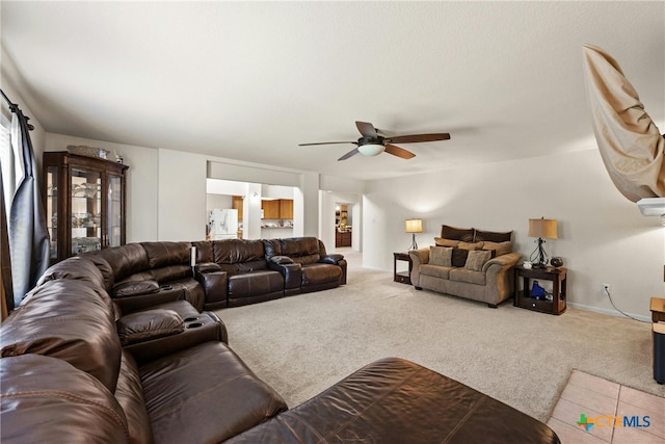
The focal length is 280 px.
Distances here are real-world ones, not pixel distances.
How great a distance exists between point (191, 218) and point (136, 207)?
818 mm

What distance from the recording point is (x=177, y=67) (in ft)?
6.62

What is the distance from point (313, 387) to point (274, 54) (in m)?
2.40

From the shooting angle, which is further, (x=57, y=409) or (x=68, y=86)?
(x=68, y=86)

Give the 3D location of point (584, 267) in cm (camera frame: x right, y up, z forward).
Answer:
(376, -68, 420)

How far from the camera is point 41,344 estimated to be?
839 mm

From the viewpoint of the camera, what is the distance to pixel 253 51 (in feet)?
5.98

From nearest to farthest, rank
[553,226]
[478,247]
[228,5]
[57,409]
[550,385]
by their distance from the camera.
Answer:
[57,409]
[228,5]
[550,385]
[553,226]
[478,247]

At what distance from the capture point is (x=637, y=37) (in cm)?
164

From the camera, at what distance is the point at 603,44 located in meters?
1.70

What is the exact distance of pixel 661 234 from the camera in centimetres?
362

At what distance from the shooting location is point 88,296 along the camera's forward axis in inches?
55.4

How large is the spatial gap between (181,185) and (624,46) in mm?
5393

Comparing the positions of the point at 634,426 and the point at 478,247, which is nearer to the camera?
the point at 634,426

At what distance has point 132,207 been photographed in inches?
176

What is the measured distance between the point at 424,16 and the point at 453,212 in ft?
15.7

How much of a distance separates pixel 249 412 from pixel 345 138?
3.28 m

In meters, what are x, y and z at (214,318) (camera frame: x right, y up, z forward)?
(-0.96, -0.78, 2.28)

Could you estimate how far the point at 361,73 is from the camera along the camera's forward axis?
2.08 m

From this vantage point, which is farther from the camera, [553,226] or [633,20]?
[553,226]

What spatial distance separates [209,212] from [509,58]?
9.07m

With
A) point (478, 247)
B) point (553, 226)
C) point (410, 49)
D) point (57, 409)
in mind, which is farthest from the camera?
point (478, 247)

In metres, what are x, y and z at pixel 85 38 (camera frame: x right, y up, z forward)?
(-1.50, 1.11, 1.71)
